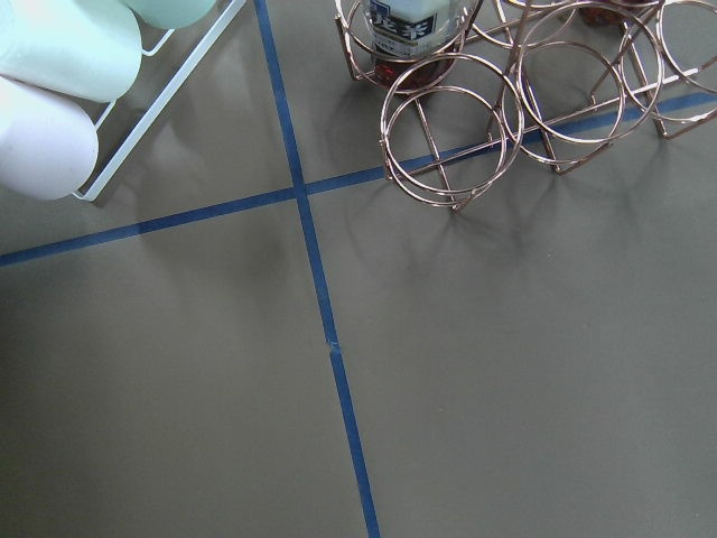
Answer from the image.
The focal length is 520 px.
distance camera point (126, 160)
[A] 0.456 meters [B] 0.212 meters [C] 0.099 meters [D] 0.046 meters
A
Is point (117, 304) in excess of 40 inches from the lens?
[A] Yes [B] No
B
